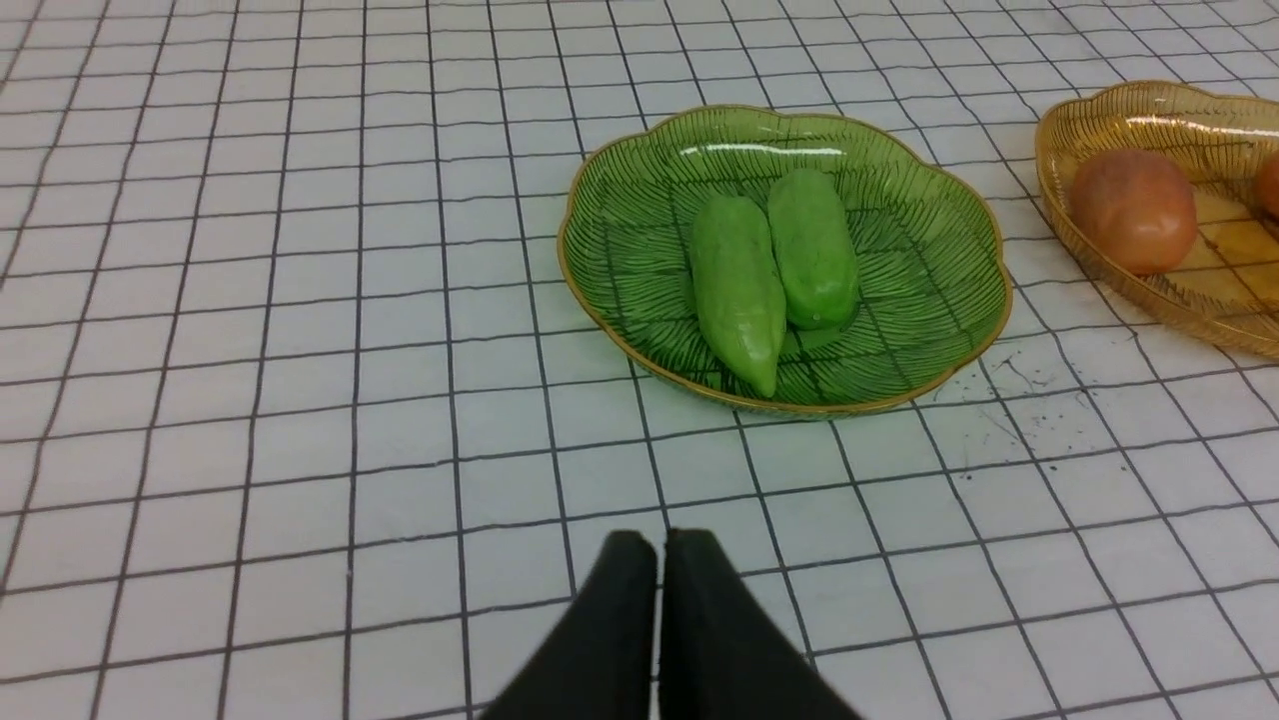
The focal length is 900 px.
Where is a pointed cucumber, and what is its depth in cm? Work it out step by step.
Position in the image: (739, 296)
Endpoints: (696, 304), (783, 289)
Apparent size = sqrt((783 - 696)**2 + (304 - 289)**2) = 88 px
Real size ~ 4.5 cm
Depth = focal length * real size / apparent size = 900 * 4.5 / 88 = 46.0 cm
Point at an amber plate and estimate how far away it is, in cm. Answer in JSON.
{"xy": [1214, 131], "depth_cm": 61.5}
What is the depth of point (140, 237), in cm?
52.4
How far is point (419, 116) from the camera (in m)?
0.61
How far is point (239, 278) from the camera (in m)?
0.51
